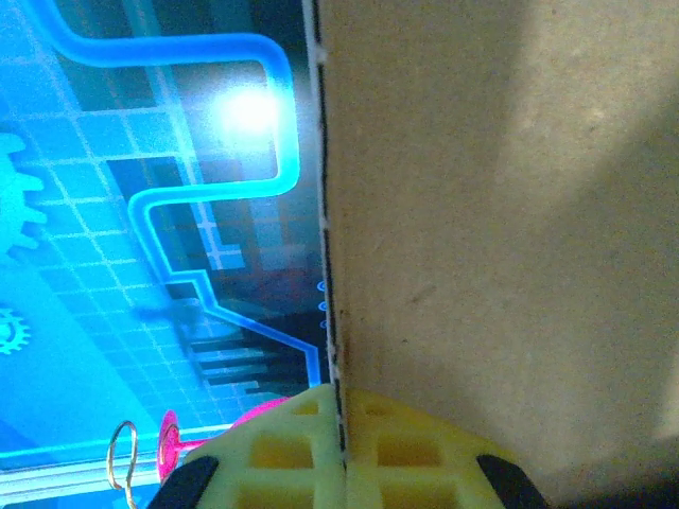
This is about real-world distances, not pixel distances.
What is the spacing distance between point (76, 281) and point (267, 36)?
0.31 metres

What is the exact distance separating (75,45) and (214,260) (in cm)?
20.9

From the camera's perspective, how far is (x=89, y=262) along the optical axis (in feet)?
1.30

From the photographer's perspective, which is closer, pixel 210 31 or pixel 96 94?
pixel 210 31

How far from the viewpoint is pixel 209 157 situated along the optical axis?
33.0 cm

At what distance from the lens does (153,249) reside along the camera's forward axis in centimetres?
39.3

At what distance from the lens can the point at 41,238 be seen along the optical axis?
36.7 centimetres

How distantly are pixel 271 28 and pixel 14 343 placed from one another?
457mm

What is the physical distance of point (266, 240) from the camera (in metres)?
0.40

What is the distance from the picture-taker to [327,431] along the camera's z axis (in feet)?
0.24

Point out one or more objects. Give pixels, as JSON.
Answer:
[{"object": "paper box", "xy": [499, 233]}]

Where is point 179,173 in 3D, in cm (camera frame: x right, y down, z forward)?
(-13.1, -7.0, 33.7)

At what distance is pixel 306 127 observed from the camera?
32.0 cm

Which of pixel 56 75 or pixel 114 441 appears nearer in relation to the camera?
pixel 56 75

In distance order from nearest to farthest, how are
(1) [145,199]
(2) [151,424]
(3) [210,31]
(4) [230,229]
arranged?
(3) [210,31], (1) [145,199], (4) [230,229], (2) [151,424]

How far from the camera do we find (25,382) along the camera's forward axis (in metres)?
0.53

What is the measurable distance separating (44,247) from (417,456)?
0.42 m

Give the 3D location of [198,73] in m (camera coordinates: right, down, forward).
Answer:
(-0.097, -0.127, 0.282)
